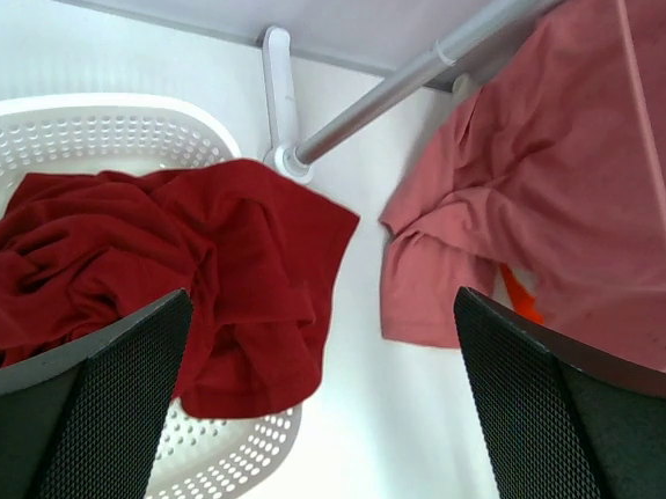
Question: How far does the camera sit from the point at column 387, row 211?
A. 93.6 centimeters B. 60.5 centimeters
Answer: B. 60.5 centimeters

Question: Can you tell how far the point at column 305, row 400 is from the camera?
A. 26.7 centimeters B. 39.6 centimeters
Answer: B. 39.6 centimeters

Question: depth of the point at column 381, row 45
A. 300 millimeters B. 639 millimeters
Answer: B. 639 millimeters

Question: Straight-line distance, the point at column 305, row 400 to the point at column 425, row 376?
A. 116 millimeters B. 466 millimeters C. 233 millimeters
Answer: C. 233 millimeters

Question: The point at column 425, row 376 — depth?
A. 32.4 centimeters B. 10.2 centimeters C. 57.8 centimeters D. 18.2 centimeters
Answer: C. 57.8 centimeters

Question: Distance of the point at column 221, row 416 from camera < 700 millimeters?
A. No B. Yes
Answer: B. Yes

